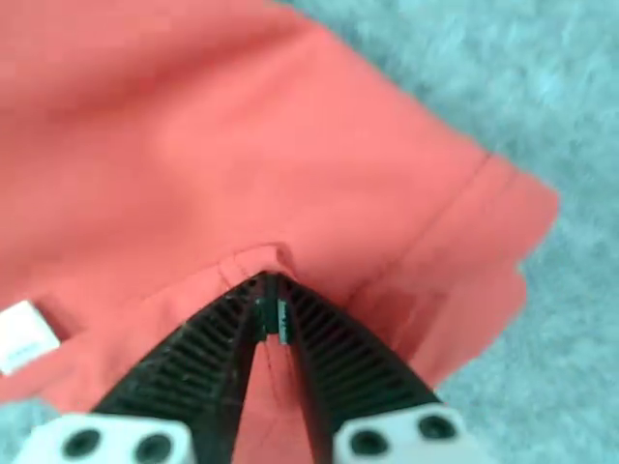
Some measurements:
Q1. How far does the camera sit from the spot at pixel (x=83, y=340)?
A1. 14.9 centimetres.

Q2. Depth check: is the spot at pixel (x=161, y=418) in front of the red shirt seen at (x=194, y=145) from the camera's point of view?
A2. Yes.

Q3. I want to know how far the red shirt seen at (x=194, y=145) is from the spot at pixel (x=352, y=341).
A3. 6.9 centimetres.

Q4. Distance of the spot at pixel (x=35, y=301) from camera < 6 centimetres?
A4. No.

